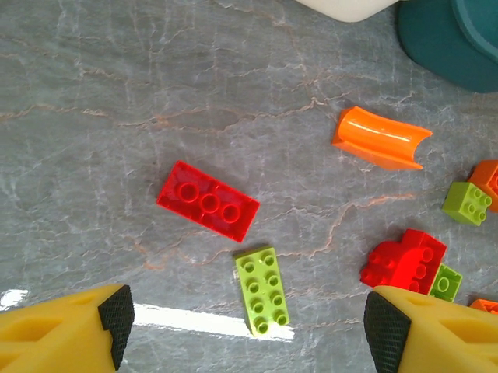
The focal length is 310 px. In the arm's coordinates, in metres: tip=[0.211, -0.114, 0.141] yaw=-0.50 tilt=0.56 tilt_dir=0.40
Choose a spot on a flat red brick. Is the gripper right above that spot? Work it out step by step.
Flat red brick: at (207, 200)
Spot straight below the gripper: (182, 233)
Gap right in the picture ≈ 0.014 m
Gap up in the picture ≈ 0.025 m
Picture right, in the arm's axes = (cos(yaw), sin(yaw)) = (cos(-0.50), sin(-0.50)) = (0.878, -0.479)
Picture up, in the arm's axes = (-sin(yaw), cos(yaw)) = (0.479, 0.878)
Move = gap right × picture right + gap up × picture up = 0.014 × (0.878, -0.479) + 0.025 × (0.479, 0.878) = (0.024, 0.015) m
Target = tip + move = (0.211, -0.114) + (0.024, 0.015) = (0.235, -0.099) m
Distance to move = √(0.024² + 0.015²) = 0.028 m
Lined up (within 0.02 m)? 0.028 ≥ 0.02, so no
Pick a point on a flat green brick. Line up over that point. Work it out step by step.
Flat green brick: at (262, 290)
Spot straight below the gripper: (182, 233)
Gap right in the picture ≈ 0.057 m
Gap up in the picture ≈ -0.045 m
Picture right, in the arm's axes = (cos(yaw), sin(yaw)) = (cos(-0.50), sin(-0.50)) = (0.878, -0.479)
Picture up, in the arm's axes = (-sin(yaw), cos(yaw)) = (0.479, 0.878)
Move = gap right × picture right + gap up × picture up = 0.057 × (0.878, -0.479) + (-0.045) × (0.479, 0.878) = (0.028, -0.067) m
Target = tip + move = (0.211, -0.114) + (0.028, -0.067) = (0.239, -0.181) m
Distance to move = √(0.028² + (-0.067)²) = 0.073 m
Lined up already (within 0.02 m)? 0.073 ≥ 0.02, so no
